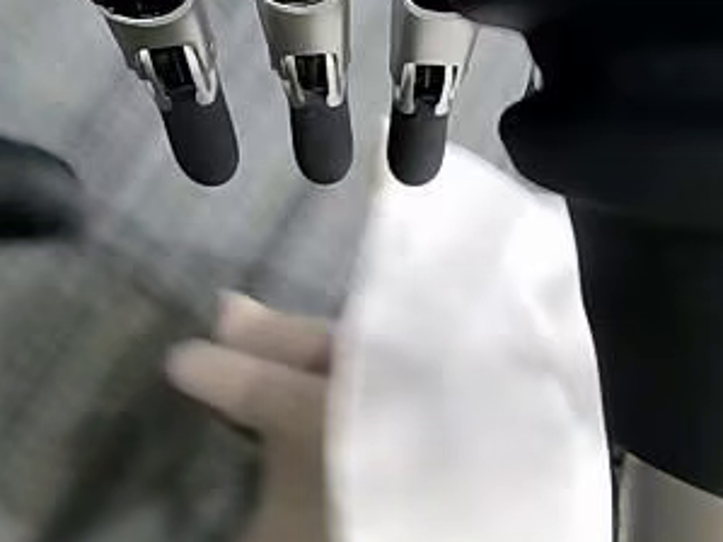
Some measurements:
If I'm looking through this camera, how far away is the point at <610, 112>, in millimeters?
56 mm
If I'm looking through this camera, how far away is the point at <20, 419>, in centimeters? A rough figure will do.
52 cm
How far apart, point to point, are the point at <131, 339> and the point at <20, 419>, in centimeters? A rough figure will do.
9 cm
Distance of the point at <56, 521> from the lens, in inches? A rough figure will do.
20 in
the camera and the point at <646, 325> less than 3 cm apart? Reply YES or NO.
NO
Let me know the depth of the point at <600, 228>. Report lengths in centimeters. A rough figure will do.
6 cm
